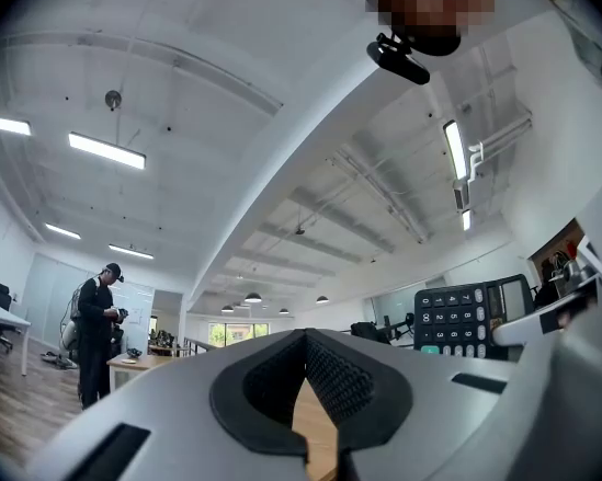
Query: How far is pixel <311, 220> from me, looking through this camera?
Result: I'd estimate 3.89 m.
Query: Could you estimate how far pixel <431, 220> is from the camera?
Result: Roughly 4.07 m from the viewpoint.
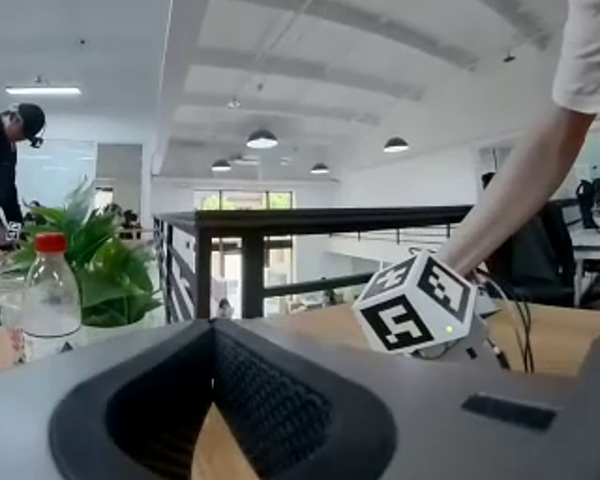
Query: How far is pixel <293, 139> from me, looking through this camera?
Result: I'd estimate 7.36 m.
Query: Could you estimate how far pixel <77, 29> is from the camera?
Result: Roughly 2.43 m from the viewpoint.
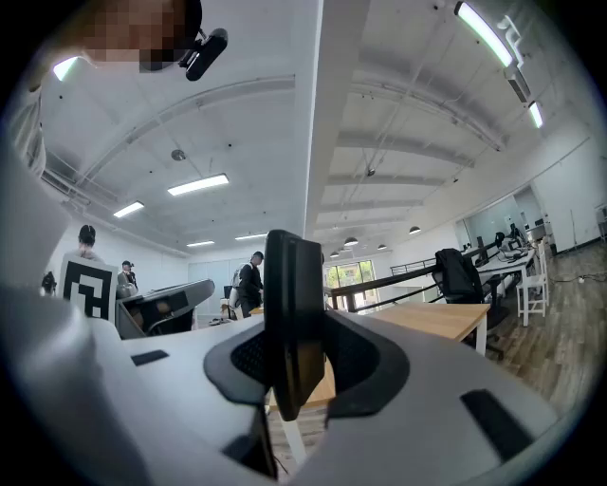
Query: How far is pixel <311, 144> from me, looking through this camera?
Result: I'd estimate 1.01 m.
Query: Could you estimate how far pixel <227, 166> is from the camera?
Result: Roughly 2.79 m from the viewpoint.
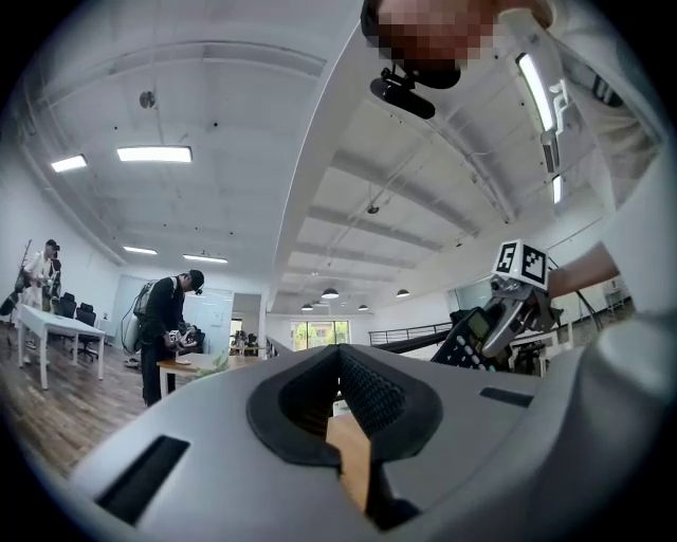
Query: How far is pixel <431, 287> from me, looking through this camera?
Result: I'd estimate 5.84 m.
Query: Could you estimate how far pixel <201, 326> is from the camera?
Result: Roughly 3.78 m from the viewpoint.
